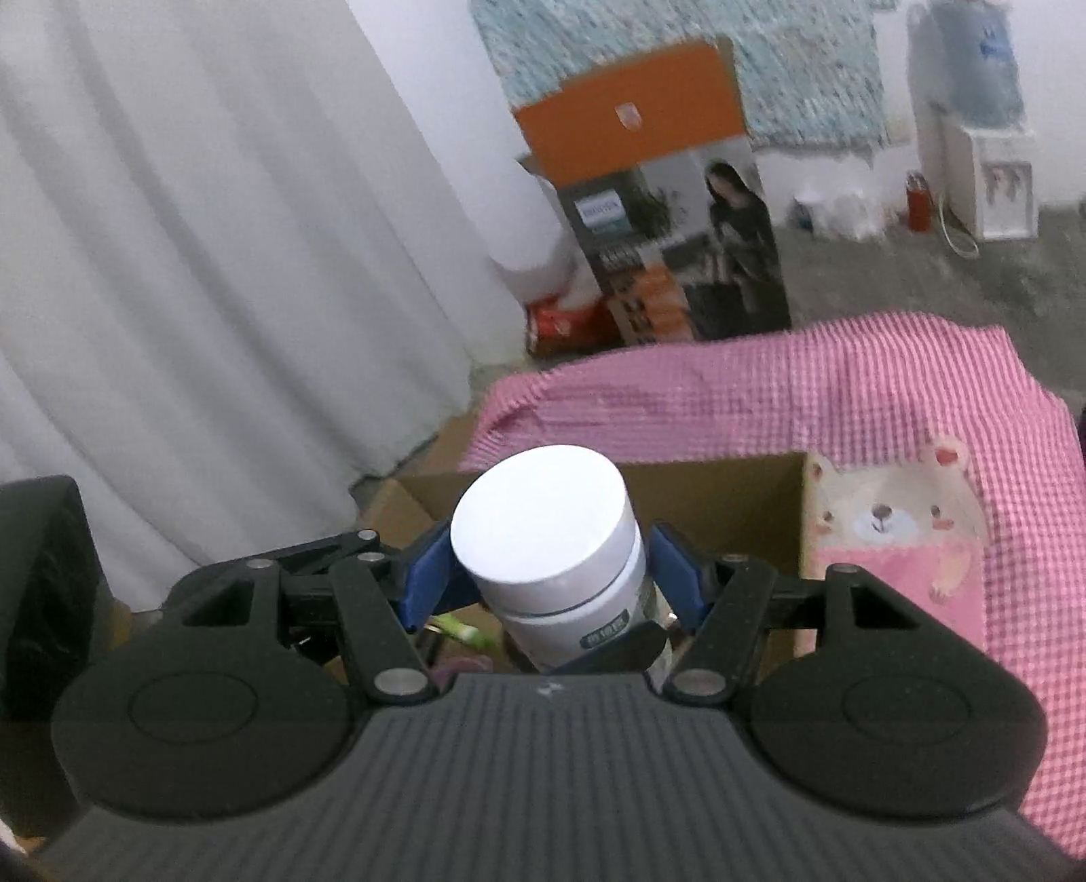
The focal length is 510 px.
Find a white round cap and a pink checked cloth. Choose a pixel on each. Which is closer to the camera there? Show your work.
White round cap: at (544, 528), depth ≈ 11.6 cm
Pink checked cloth: at (857, 390), depth ≈ 38.3 cm
Depths: 11.6 < 38.3
Closer to the camera: white round cap
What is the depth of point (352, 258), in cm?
129.0
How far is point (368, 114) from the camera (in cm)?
117.3
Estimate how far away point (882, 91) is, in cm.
109.4
